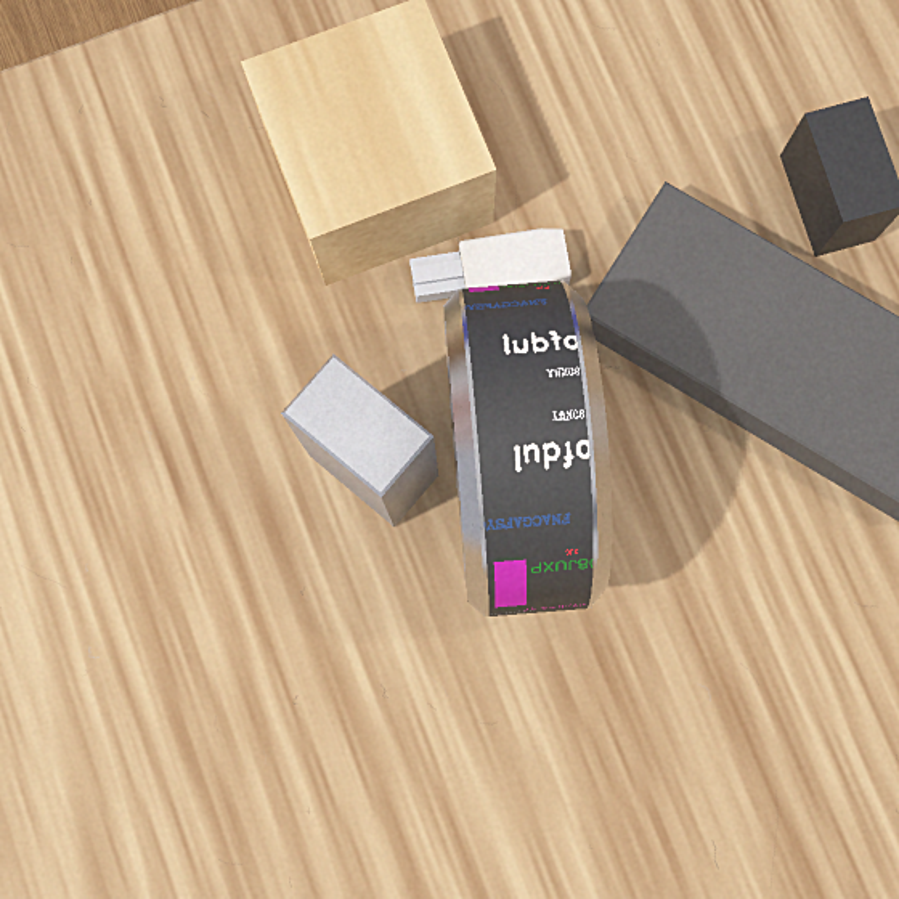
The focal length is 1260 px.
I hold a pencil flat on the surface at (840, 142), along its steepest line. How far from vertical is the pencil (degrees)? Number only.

90

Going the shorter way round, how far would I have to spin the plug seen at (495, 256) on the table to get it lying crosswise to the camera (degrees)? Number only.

9

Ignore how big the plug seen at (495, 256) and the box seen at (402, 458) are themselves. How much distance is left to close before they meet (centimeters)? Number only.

3.6

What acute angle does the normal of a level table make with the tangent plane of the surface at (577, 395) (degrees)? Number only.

84

